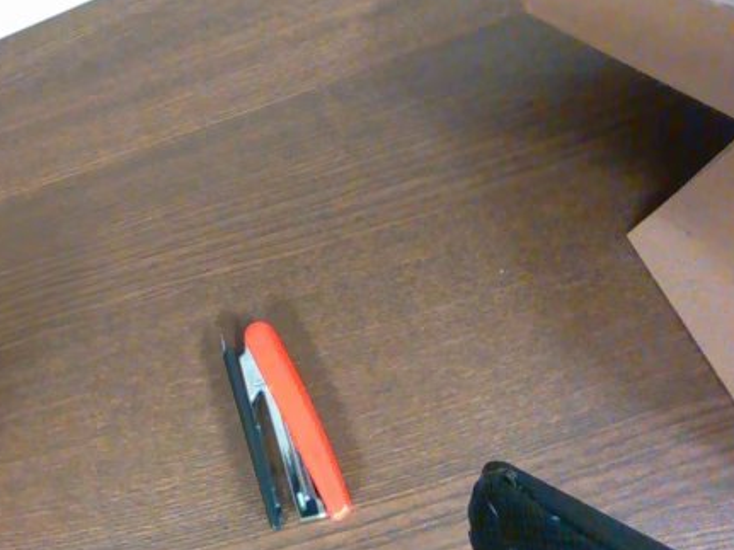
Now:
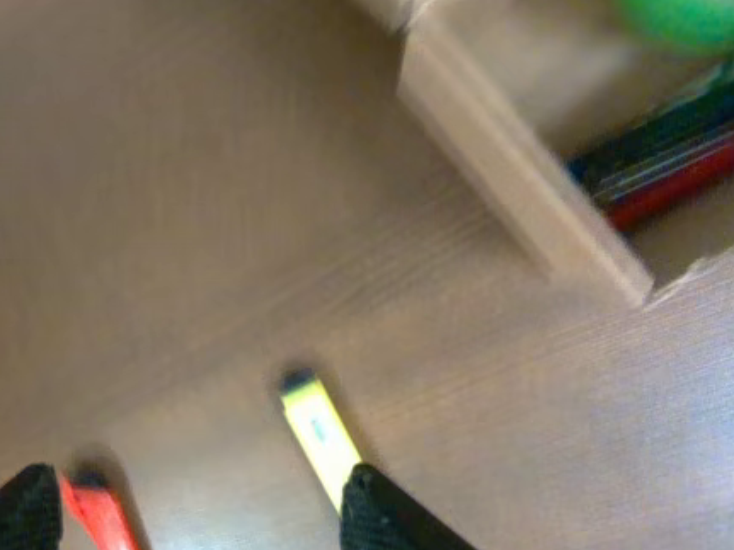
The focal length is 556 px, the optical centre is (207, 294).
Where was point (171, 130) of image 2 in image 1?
[351, 273]
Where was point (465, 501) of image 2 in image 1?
out of view
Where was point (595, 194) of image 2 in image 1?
out of view
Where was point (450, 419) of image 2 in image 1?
out of view
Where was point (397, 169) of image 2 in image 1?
[626, 373]
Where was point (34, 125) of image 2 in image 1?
[192, 235]
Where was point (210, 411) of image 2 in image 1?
out of view
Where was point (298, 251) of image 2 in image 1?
[490, 442]
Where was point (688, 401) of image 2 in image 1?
out of view
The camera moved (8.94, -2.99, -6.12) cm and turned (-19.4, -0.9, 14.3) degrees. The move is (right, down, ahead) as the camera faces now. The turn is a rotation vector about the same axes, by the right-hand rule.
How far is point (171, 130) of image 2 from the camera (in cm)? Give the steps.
Same point in image 1: (351, 273)
Lens distortion: small
With the camera's turn undone = (351, 273) rotated by (19.4, 0.9, -14.3) degrees = (338, 35)
Parallax in x = 338 − 171 = 167 px
Pixels from centre = 338 − 207 = 131 px
Depth = (focal length × move right − pixels from centre × move ahead) ÷ parallax = (556 × 8.94 − 131 × (-6.12)) ÷ 167 = (4970.64 − (-801.72)) ÷ 167 = 5772.36 ÷ 167 = 34.6 cm
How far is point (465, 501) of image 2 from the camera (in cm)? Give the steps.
Same point in image 1: out of view, so can't triangulate
Estimated depth ≈ 31.6 cm
